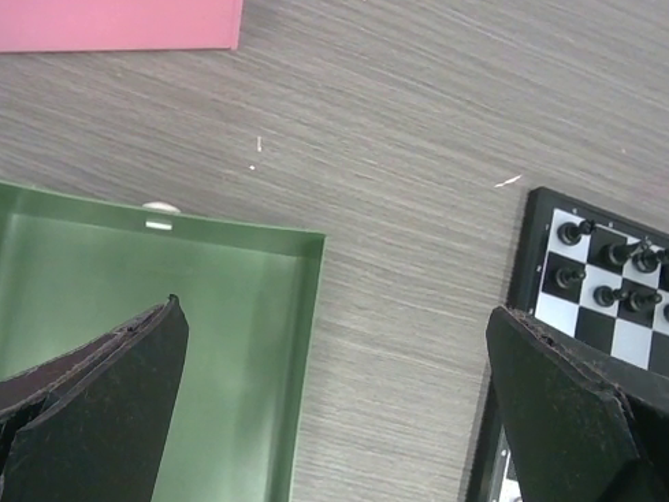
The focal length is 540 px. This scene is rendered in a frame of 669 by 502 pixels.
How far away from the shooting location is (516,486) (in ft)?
1.115

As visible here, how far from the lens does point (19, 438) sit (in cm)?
7.4

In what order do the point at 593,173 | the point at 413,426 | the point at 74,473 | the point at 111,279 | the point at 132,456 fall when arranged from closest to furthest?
the point at 74,473 < the point at 132,456 < the point at 111,279 < the point at 413,426 < the point at 593,173

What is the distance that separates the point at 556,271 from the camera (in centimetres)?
37.5

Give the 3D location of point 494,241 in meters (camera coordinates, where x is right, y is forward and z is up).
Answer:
(0.117, 0.388, 0.007)

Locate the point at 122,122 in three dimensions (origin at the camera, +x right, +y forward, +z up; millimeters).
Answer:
(-136, 349, 82)

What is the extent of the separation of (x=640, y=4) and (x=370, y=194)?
31.6cm

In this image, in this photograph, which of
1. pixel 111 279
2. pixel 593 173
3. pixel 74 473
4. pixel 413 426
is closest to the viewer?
pixel 74 473

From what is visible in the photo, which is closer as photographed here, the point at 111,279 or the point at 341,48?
the point at 111,279

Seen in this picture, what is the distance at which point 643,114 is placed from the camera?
441mm

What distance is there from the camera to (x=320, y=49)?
0.389 meters

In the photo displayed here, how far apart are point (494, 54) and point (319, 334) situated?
259 mm

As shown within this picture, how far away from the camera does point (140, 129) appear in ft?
1.150

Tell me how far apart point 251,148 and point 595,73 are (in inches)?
11.56

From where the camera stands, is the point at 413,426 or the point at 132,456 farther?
the point at 413,426

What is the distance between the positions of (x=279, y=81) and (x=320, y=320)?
168 mm

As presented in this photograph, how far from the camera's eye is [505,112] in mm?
412

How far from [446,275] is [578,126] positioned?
0.565ft

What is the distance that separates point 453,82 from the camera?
40.7 centimetres

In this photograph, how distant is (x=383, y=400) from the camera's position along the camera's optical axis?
34.9 centimetres

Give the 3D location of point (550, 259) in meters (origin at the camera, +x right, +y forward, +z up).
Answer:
(0.154, 0.378, -0.006)

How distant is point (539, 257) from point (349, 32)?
215mm

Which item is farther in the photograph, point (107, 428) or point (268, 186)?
point (268, 186)
